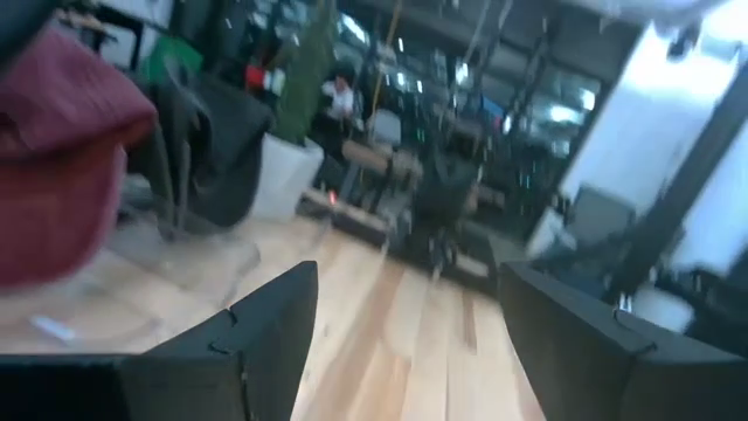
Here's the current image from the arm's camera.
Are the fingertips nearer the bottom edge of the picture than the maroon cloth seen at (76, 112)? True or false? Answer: true
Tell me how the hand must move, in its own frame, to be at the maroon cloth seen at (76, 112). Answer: 24.1 centimetres left, 3.0 centimetres up, 20.0 centimetres forward
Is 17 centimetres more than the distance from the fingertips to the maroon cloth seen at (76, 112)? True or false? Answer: false
